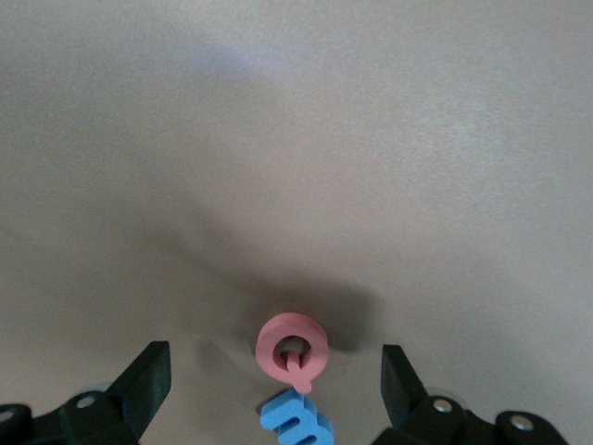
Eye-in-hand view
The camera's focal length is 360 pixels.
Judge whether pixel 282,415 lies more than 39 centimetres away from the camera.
nope

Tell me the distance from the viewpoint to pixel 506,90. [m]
Looks like 0.136 metres.

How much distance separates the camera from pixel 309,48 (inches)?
Estimated at 5.2 inches.

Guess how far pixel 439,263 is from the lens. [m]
Roughly 0.156 metres.

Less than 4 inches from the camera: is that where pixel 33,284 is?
nope

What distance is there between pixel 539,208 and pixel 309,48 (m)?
Looks like 0.114 metres.

